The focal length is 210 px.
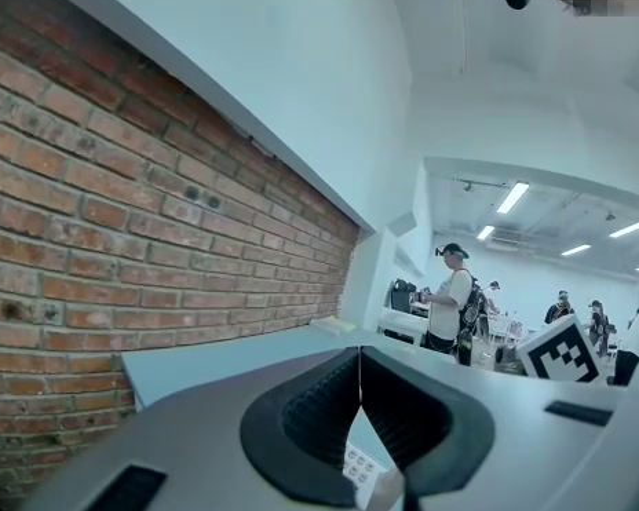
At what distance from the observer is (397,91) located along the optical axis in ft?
3.98

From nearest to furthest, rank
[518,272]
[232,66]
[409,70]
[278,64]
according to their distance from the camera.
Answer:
[232,66], [278,64], [409,70], [518,272]

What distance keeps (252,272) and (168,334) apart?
34.1cm

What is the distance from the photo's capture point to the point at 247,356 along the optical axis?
658 mm

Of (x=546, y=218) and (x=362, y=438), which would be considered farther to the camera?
(x=546, y=218)

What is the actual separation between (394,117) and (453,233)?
16.150 feet

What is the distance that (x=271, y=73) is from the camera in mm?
458

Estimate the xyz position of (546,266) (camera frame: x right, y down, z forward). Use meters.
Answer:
(5.845, 0.382, 3.538)

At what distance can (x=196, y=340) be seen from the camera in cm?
61.1

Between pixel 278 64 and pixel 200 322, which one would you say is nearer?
pixel 278 64

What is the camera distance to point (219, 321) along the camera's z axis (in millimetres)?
679

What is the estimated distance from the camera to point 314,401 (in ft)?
0.25

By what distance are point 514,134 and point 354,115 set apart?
1.37 metres

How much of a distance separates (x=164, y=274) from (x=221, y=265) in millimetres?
176

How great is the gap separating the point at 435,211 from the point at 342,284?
4228 mm

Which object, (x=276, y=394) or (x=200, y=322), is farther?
(x=200, y=322)

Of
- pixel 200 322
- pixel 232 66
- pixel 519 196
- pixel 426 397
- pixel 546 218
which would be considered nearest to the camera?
pixel 426 397

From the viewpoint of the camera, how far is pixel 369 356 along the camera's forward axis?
9.7 cm

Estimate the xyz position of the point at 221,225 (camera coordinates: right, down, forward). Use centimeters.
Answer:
(-30.4, -9.0, 62.3)

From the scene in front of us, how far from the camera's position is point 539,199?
2.43 metres

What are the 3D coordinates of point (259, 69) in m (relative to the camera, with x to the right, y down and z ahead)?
(-0.174, -0.473, 0.426)

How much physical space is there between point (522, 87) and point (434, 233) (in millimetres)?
4697

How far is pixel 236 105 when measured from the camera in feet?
1.44
